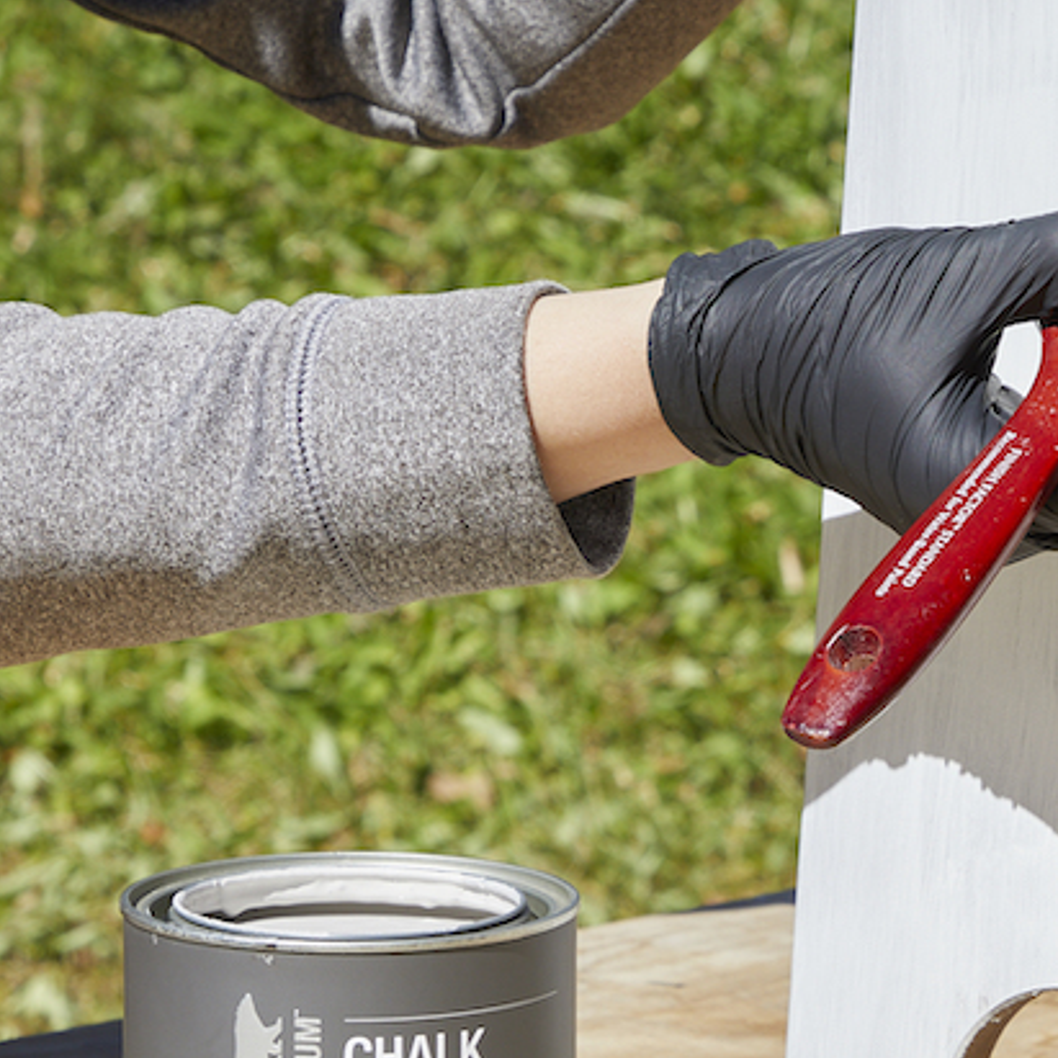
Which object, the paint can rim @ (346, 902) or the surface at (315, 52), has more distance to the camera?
I think the surface at (315, 52).

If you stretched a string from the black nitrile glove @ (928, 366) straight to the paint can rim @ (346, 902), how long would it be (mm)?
They're about 196 mm apart.

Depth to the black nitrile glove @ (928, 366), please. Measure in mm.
Looks like 1155 mm.

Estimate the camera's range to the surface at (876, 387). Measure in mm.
I'd say 1159 mm.

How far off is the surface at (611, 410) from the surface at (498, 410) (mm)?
It comes to 27 mm.

